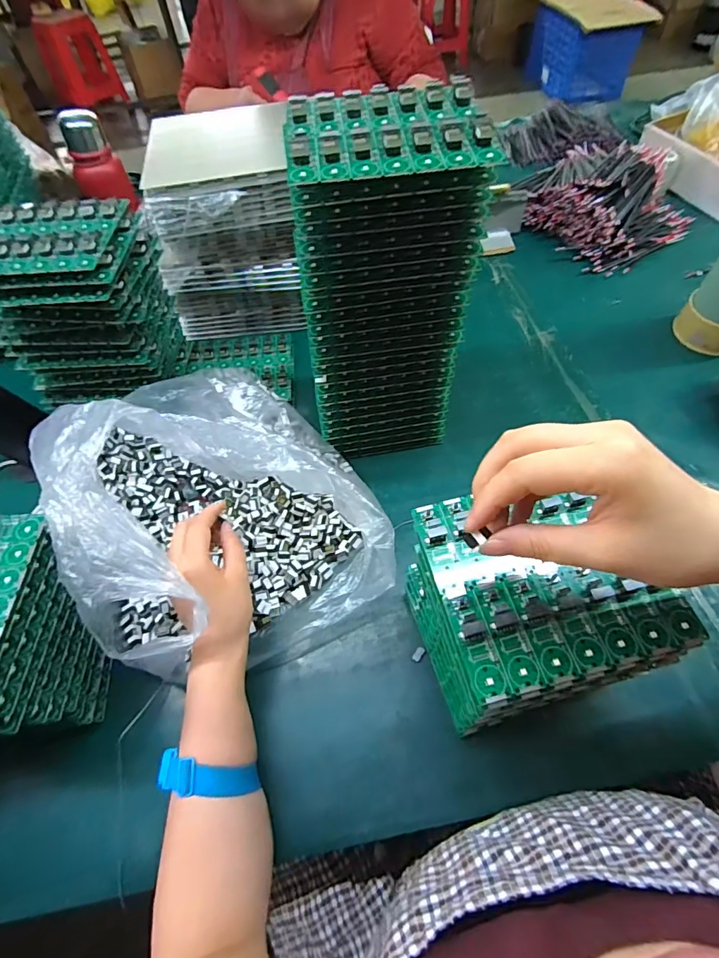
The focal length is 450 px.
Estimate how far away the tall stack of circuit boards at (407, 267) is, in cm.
46.1
